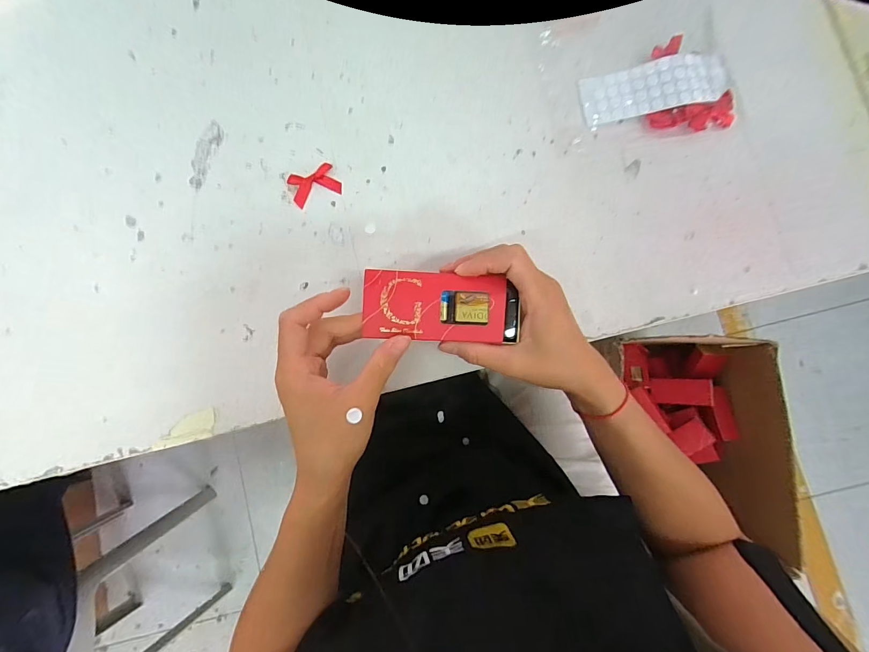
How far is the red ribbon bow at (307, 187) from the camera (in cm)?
35.7
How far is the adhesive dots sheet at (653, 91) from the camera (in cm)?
35.4
